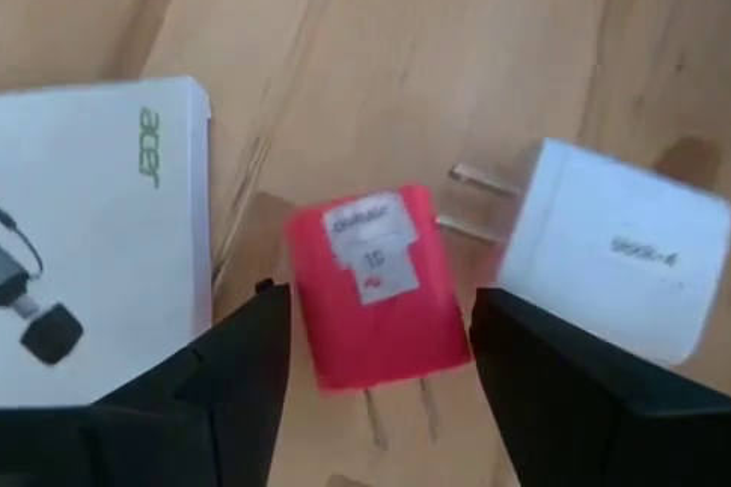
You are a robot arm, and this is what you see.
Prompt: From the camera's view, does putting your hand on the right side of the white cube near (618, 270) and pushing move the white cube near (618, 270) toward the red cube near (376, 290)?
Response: Yes

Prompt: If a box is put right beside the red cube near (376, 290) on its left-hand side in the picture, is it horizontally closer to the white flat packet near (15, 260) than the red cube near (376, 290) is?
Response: Yes

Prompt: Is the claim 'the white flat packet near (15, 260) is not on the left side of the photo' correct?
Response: No

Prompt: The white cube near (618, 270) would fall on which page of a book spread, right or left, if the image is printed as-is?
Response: Right

